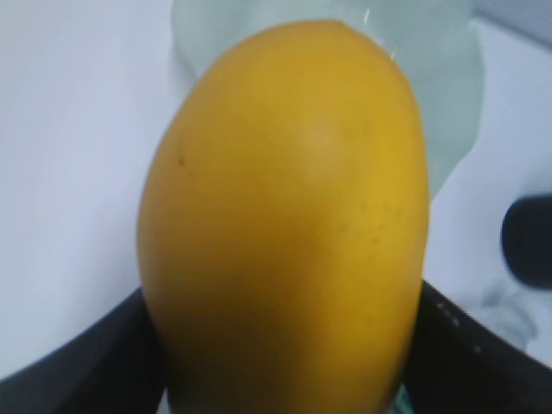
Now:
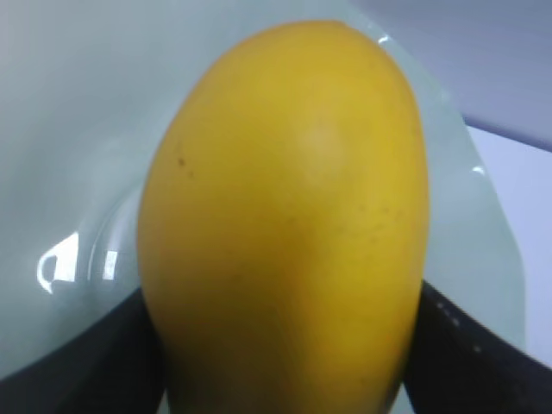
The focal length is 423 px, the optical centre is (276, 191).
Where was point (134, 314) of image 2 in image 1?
on the gripper
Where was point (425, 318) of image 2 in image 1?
on the gripper
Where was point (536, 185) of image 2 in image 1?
[509, 91]
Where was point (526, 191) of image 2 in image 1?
[502, 94]
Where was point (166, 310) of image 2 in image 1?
on the gripper
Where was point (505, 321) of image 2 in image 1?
[476, 166]
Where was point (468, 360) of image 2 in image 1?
on the gripper
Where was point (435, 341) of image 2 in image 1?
on the gripper
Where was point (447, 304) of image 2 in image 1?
on the gripper
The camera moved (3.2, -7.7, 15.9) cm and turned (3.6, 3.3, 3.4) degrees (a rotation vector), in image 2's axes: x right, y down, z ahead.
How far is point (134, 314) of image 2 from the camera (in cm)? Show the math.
Same point in image 1: it moves with the camera, so can't triangulate
Depth ≈ 9.4 cm
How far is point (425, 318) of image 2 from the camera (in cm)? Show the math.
Same point in image 1: it moves with the camera, so can't triangulate
Depth ≈ 9.7 cm
